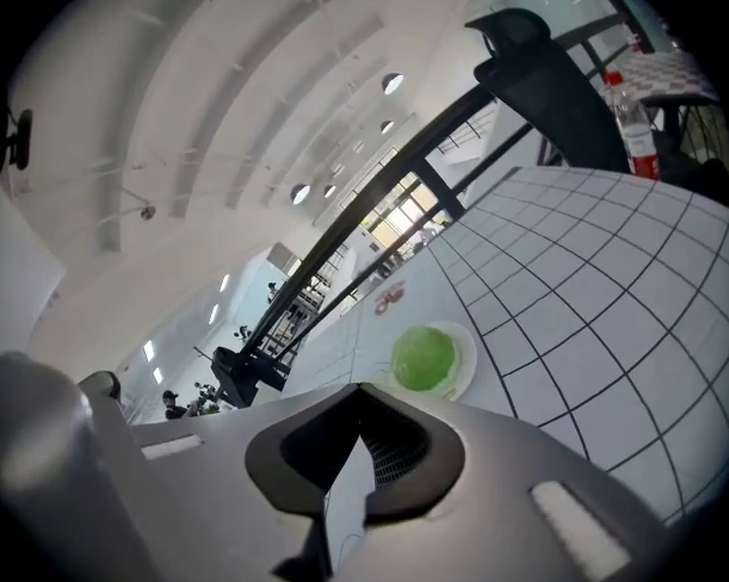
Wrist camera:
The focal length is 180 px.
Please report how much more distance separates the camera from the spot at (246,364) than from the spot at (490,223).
23.8 in
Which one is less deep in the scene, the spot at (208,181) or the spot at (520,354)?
the spot at (520,354)
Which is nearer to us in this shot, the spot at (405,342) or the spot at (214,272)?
the spot at (405,342)
